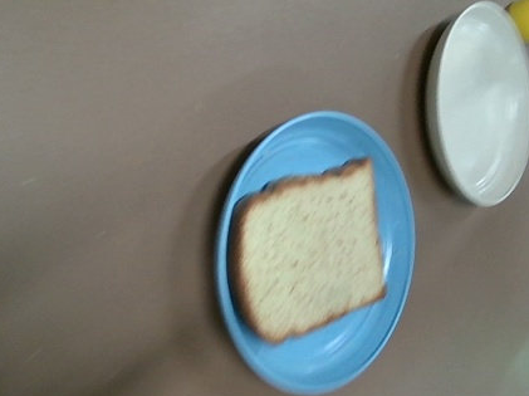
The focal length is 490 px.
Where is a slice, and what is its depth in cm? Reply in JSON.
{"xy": [305, 259], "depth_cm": 32.9}
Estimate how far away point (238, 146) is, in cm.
31.8
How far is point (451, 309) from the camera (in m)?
0.50
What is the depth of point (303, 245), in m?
0.33
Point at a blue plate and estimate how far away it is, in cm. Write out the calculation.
Location: (313, 363)
Endpoints: (314, 113), (314, 394)
Size in pixels = 394 - 113 = 281 px
True size ≈ 19.4 cm
Depth = focal length · true size / size in pixels = 490 · 19.4 / 281 = 33.8 cm
